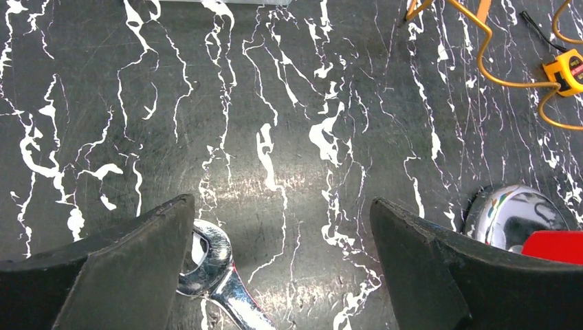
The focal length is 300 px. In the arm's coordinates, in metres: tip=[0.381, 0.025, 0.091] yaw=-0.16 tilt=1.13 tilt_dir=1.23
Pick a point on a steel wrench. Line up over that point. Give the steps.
Steel wrench: pixel (213, 283)
Going straight down, the gripper lands at: (245, 213)
Error right in the picture ≈ -0.021 m
Error up in the picture ≈ -0.047 m
Picture right, in the arm's axes = (cos(yaw), sin(yaw)) = (cos(-0.16), sin(-0.16)) = (0.987, -0.159)
Picture up, in the arm's axes = (-sin(yaw), cos(yaw)) = (0.159, 0.987)
Move = error right × picture right + error up × picture up = -0.021 × (0.987, -0.159) + (-0.047) × (0.159, 0.987) = (-0.028, -0.043) m
Target = tip + move = (0.381, 0.025) + (-0.028, -0.043) = (0.353, -0.018) m
Distance to move = √((-0.028)² + (-0.043)²) = 0.051 m
Lined up to begin with (within 0.02 m)? 0.051 ≥ 0.02, so no
